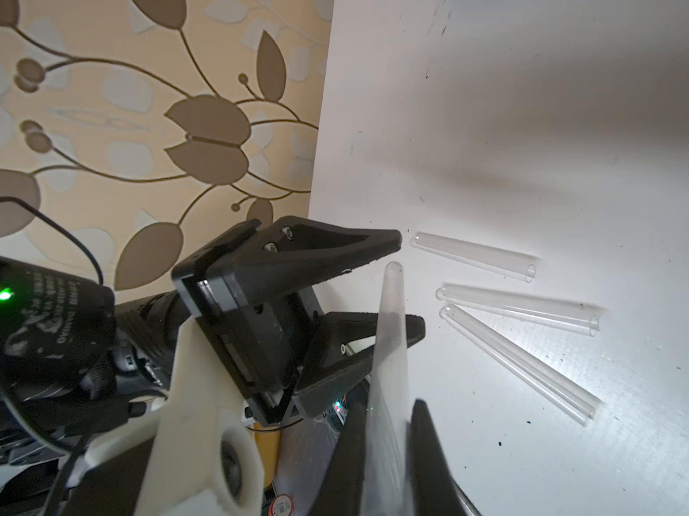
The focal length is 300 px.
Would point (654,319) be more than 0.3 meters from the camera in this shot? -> no
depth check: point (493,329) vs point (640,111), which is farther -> Looks like point (493,329).
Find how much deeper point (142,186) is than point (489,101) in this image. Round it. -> I'd say 0.31 meters.
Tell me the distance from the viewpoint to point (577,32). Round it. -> Depth: 0.19 meters.
